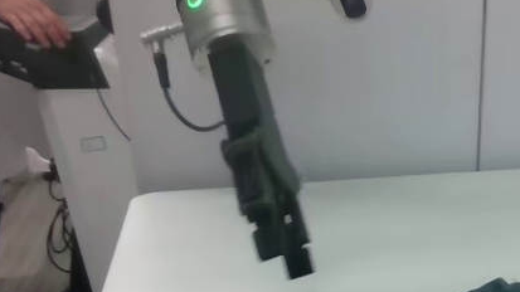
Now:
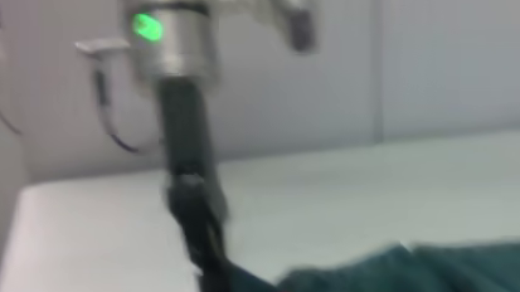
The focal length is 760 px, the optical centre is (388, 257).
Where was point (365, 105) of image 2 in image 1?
[468, 129]
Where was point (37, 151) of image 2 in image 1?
[144, 159]
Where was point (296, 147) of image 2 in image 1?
[394, 169]
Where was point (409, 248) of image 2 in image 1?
[509, 283]
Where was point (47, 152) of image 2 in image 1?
[154, 161]
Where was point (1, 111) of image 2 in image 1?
[112, 112]
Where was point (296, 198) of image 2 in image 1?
[392, 222]
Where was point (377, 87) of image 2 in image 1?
[481, 112]
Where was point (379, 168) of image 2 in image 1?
[478, 195]
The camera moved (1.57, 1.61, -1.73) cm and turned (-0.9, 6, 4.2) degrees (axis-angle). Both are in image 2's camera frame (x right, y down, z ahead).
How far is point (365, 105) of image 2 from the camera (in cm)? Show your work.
In image 1: (468, 129)
Lens distortion: small
With the camera's turn undone = (468, 129) rotated by (0.9, -6, -4.2) degrees = (378, 115)
Shift in x = 378 - 365 = 13 px
Pixels from centre = 378 - 388 = -10 px
Depth = (focal length * move right - pixels from centre * move ahead) / shift = (760 * 1.57 - (-10) * (-1.73)) / 13 = (1193.2 - 17.3) / 13 = 1175.9 / 13 = 90.5 cm
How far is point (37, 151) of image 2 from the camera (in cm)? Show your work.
In image 1: (144, 159)
Lens distortion: small
With the camera's turn undone = (144, 159) rotated by (0.9, -6, -4.2) degrees = (45, 164)
Shift in y = 164 - 151 = 13 px
Pixels from centre = 164 - 257 = -93 px
Depth = (focal length * move down - pixels from centre * move ahead) / shift = (760 * 1.61 - (-93) * (-1.73)) / 13 = (1223.6 - 160.89) / 13 = 1062.71 / 13 = 81.7 cm
